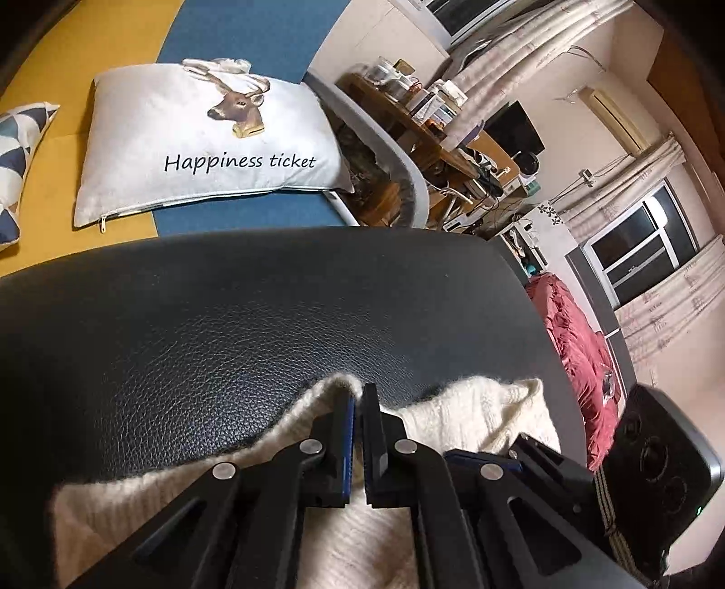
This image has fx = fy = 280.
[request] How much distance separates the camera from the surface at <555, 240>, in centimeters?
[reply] It's 205.5 centimeters away.
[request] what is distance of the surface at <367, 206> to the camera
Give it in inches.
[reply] About 38.2 inches from the camera.
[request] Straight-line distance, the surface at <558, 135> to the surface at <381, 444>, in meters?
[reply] Roughly 2.927 meters in a straight line.
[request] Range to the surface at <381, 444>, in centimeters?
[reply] The surface at <381, 444> sits about 7.8 centimeters away.
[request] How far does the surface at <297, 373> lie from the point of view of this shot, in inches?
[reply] The surface at <297, 373> sits about 4.7 inches away.
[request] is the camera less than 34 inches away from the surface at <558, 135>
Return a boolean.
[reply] false
